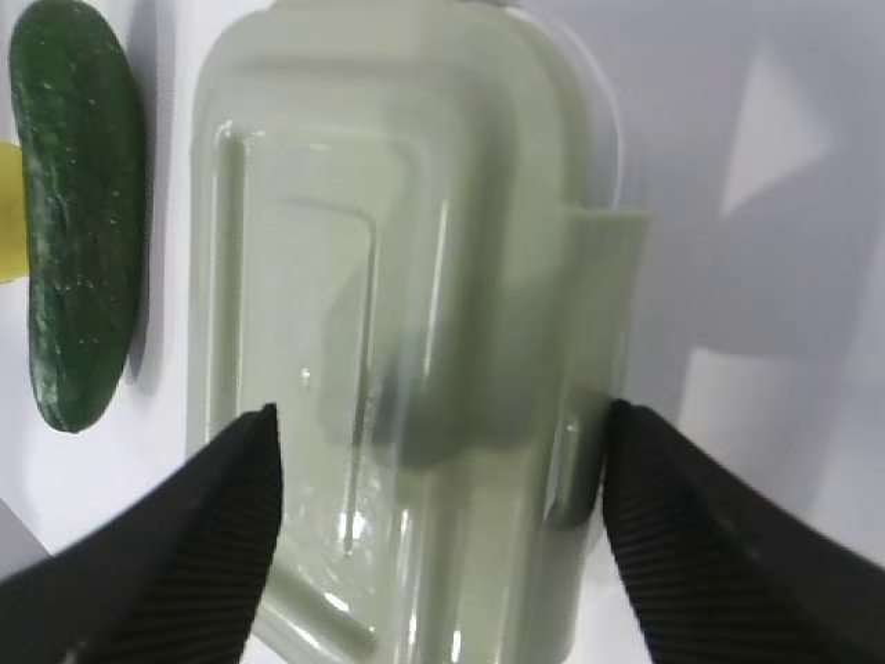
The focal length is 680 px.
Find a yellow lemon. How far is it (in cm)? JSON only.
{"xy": [14, 245], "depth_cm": 32.5}
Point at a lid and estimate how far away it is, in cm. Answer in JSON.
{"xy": [404, 269], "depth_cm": 11.0}
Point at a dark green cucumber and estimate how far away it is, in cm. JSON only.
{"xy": [75, 90], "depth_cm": 24.7}
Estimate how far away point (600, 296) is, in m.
0.103
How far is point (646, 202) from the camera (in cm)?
14.8
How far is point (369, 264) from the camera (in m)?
0.116
